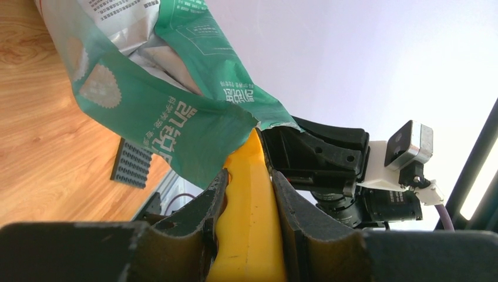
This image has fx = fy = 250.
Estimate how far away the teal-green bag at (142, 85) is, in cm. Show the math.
Actual span ≈ 14.8 cm
Endpoints: (97, 120), (219, 28)
Span in pixels = √((219 - 97)² + (120 - 28)²) = 153 px
Distance = focal length · actual span / span in pixels = 250 · 14.8 / 153 = 24.2 cm
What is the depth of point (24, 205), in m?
0.307
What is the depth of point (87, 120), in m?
0.402
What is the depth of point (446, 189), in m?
0.835
